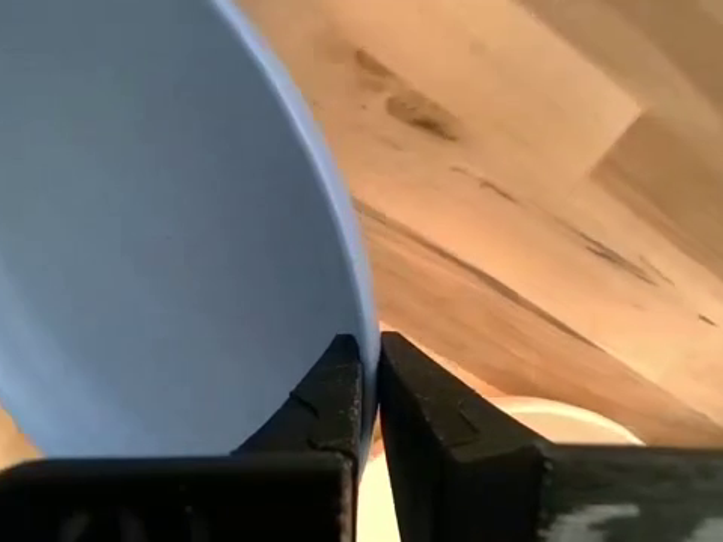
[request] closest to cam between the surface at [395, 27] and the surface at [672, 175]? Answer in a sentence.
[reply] It looks like the surface at [395, 27] is nearer.
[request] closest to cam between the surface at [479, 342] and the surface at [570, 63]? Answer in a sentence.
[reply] It looks like the surface at [570, 63] is nearer.
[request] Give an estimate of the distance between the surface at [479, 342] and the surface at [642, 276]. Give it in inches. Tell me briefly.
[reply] Just about 3.0 inches.
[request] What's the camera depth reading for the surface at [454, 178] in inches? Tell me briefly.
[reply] Somewhere near 8.0 inches.
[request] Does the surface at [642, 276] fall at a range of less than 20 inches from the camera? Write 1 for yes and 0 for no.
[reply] 1
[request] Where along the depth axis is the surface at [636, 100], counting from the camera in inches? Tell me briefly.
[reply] 7.9 inches.
